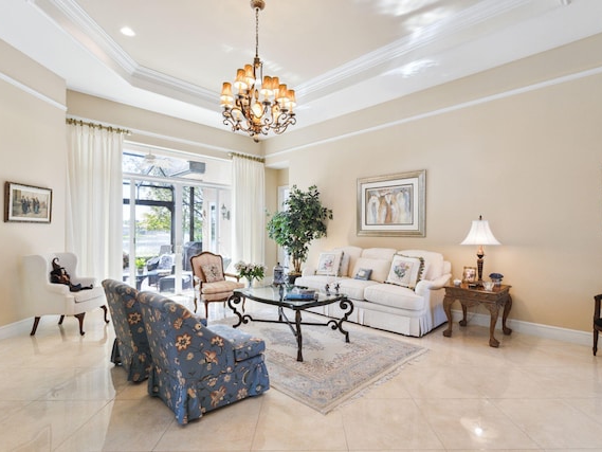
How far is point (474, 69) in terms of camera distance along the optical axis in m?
4.22

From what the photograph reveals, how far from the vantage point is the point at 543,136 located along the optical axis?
383cm

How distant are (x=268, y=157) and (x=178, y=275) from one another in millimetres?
3428

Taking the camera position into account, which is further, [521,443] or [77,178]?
[77,178]

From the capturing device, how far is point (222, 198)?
7.19 meters

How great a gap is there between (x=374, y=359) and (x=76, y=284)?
4.20 metres

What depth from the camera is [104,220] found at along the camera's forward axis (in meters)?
5.27

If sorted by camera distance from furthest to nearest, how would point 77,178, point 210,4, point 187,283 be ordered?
point 187,283, point 77,178, point 210,4

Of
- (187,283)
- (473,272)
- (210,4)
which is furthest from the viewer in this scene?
(187,283)

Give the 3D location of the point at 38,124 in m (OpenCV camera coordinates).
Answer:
(-3.59, -1.39, 4.37)

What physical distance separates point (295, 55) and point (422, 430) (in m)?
4.51

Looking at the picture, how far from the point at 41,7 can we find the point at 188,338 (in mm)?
3789

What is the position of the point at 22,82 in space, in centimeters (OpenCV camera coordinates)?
(-358, -185, 411)

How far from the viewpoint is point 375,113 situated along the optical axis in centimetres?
556

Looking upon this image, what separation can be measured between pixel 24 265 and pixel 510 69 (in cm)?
679

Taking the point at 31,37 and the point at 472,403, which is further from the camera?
the point at 31,37

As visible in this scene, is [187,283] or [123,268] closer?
[123,268]

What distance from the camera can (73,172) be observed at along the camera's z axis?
196 inches

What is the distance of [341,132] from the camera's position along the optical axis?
615 centimetres

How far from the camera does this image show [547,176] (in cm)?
380

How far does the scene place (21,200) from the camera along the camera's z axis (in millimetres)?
4168

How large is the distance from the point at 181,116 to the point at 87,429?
215 inches

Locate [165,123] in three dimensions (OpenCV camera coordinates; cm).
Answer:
(-263, -200, 614)
